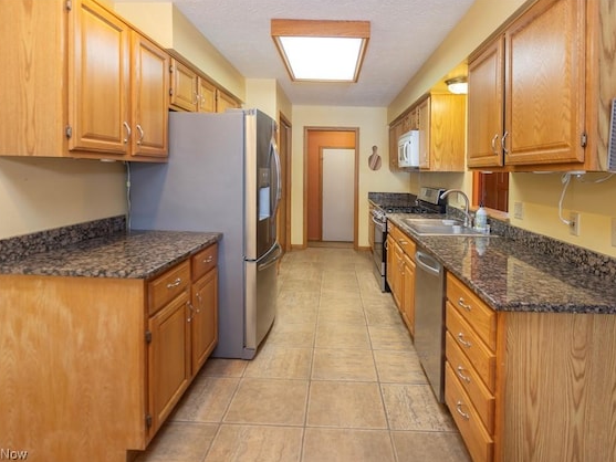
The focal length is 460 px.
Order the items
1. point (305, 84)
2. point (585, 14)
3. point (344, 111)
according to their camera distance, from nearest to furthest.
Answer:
1. point (585, 14)
2. point (305, 84)
3. point (344, 111)

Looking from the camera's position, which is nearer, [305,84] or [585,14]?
[585,14]

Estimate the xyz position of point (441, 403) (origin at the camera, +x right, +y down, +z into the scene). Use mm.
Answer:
(738, 953, 2491)

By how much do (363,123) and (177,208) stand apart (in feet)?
16.0

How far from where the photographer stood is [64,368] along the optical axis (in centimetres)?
193

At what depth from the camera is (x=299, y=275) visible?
5722mm

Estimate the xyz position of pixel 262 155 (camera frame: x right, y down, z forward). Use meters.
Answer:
(-0.31, -0.52, 3.14)

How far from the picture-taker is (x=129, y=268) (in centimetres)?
195

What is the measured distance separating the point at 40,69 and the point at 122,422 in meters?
1.50

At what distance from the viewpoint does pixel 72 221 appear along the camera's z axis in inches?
98.9

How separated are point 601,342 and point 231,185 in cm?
221

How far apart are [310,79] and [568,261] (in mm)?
3253

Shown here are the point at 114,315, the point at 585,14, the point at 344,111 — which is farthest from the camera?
the point at 344,111

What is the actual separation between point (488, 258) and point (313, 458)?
1291 mm

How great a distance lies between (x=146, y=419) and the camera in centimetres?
196

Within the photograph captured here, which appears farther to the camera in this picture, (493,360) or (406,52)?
(406,52)

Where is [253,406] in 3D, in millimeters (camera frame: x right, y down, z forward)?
(-299, 970, 2530)

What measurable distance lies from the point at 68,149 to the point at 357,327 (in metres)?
2.63

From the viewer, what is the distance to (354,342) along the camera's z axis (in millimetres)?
3498

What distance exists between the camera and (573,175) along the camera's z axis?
6.65 feet

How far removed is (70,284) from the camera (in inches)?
75.4

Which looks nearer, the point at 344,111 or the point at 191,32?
the point at 191,32

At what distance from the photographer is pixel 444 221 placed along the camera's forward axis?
3951 millimetres
